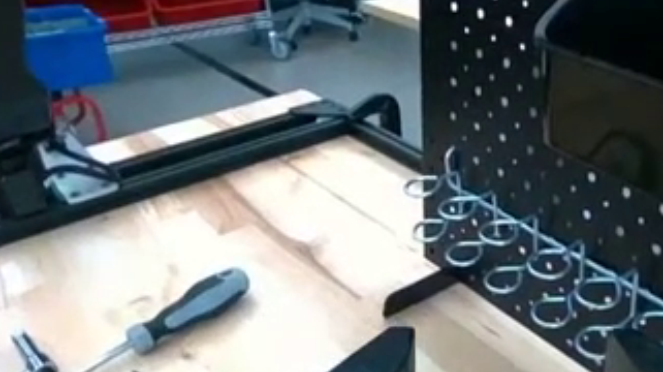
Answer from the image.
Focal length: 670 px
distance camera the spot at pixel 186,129 35.4 inches
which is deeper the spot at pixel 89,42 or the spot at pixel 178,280 The spot at pixel 89,42
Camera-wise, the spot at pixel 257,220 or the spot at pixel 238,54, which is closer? The spot at pixel 257,220
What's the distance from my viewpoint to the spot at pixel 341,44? 160.3 inches
